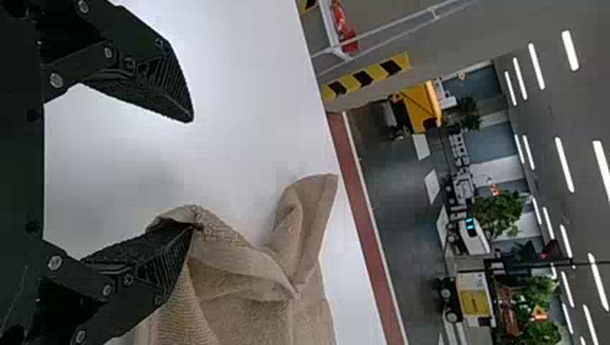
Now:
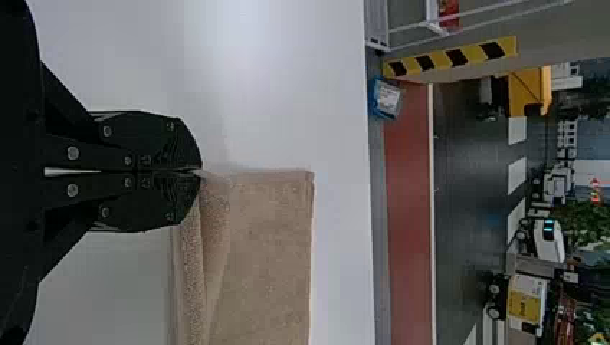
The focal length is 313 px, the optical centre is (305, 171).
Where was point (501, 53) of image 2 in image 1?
[398, 68]
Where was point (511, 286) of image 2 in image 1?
[458, 287]
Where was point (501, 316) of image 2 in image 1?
[459, 319]
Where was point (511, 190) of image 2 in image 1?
[432, 200]
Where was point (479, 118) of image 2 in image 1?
[390, 139]
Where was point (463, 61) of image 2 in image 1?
[369, 80]
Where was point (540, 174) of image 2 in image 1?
[449, 182]
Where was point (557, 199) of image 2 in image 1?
[468, 200]
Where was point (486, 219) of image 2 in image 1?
[420, 230]
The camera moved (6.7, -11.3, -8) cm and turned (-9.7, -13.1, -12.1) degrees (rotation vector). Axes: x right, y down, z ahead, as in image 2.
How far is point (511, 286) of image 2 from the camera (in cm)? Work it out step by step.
Match in image 1: (458, 287)
Lens distortion: small
Corrected for the turn = (458, 287) rotated by (9.7, 13.1, 12.1) degrees = (520, 281)
Parallax in x = 520 - 511 = 9 px, too small to triangulate
Estimated depth ~ 453.4 cm
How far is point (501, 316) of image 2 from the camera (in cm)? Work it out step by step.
Match in image 1: (459, 319)
Lens distortion: small
Corrected for the turn = (459, 319) rotated by (9.7, 13.1, 12.1) degrees = (510, 311)
Parallax in x = 510 - 501 = 9 px, too small to triangulate
Estimated depth ~ 463.5 cm
